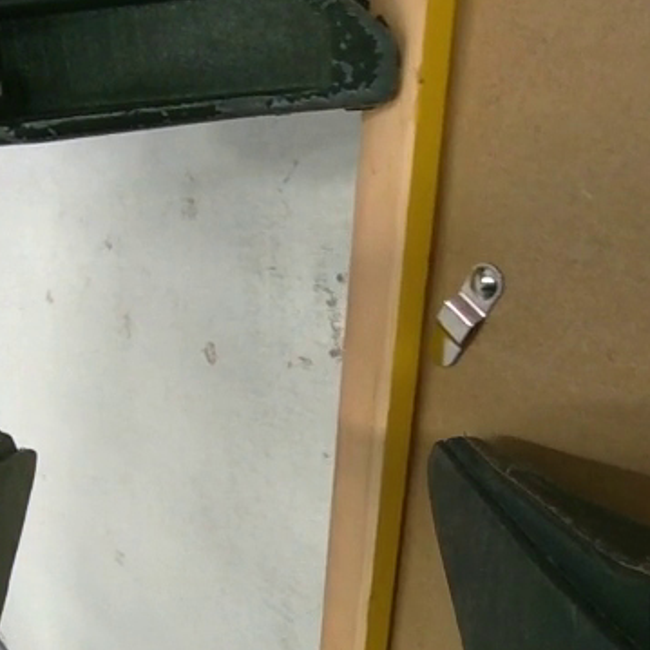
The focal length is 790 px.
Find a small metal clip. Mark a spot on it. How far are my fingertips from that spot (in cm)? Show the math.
Where the fingertips would meet: pixel (226, 447), depth ~ 14.9 cm
Small metal clip: pixel (464, 314), depth ~ 14.7 cm
Ahead = object depth - fingertip depth = 14.7 - 14.9 = -0.2 cm
Right of the fingertips ~ 4.5 cm
Down from the fingertips ~ -2.5 cm
Total distance = sqrt(ahead**2 + right**2 + down**2) = sqrt((-0.2)**2 + 4.5**2 + (-2.5)**2) = 5.2 cm
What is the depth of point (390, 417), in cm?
15.8
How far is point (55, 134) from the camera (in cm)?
14.5
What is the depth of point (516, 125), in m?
0.135
